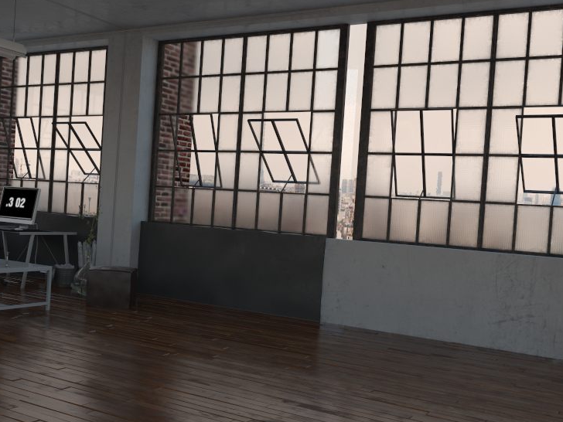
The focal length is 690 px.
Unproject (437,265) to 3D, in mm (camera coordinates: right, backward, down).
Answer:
(1500, -6676, 527)

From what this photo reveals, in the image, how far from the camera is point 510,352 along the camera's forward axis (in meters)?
6.27

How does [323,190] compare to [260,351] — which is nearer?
[260,351]

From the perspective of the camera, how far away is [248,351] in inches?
217

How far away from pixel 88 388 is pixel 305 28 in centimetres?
485

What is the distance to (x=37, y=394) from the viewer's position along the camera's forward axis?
390 centimetres

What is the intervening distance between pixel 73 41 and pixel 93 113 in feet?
3.14

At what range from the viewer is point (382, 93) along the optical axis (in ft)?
23.5

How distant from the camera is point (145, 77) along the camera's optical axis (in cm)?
841

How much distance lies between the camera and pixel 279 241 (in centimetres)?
751

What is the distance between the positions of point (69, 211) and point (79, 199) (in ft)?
0.78

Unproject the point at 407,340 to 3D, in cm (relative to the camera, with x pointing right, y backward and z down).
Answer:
(119, -652, 123)

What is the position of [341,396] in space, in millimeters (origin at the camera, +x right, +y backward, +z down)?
(380, -4359, 1178)

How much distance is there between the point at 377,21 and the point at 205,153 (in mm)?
2522

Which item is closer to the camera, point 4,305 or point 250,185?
point 4,305

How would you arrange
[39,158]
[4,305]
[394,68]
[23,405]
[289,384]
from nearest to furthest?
[23,405] → [289,384] → [4,305] → [394,68] → [39,158]

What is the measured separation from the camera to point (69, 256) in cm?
905

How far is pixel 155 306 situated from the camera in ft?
24.6

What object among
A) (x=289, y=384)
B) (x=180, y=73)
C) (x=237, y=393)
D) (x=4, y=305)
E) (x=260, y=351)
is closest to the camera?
(x=237, y=393)

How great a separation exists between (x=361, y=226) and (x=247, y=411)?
11.9ft

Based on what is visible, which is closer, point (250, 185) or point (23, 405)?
point (23, 405)

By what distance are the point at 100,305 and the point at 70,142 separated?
9.66 feet

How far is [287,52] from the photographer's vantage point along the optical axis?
25.3 ft
